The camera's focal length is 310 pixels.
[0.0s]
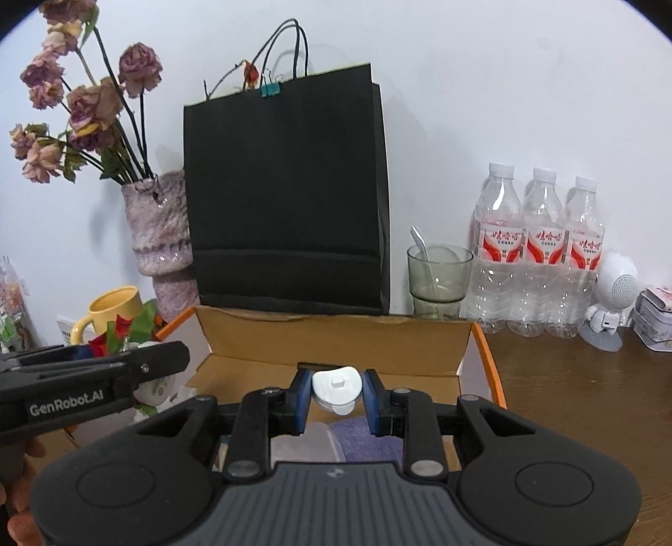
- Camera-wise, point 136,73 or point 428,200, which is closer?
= point 136,73
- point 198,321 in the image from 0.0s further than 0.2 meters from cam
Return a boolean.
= true
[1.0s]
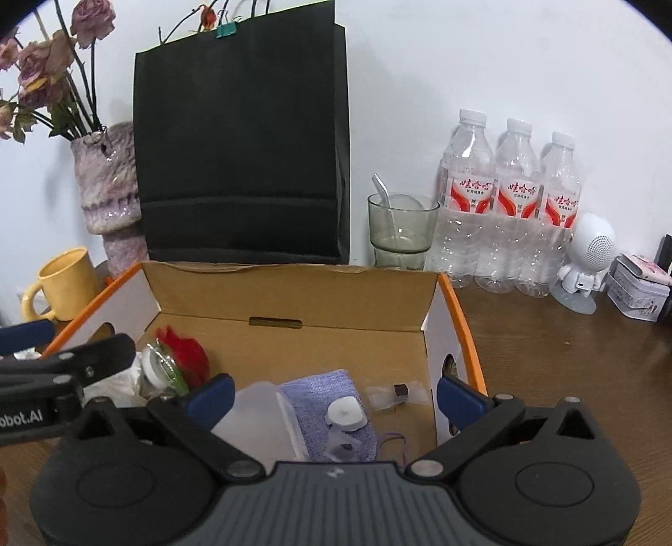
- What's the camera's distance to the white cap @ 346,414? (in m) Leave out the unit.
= 0.218
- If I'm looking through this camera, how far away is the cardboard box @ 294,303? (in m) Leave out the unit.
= 0.306
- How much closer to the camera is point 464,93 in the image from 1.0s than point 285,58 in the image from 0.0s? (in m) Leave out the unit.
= 0.045
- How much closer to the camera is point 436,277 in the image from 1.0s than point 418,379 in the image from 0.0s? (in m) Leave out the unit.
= 0.048
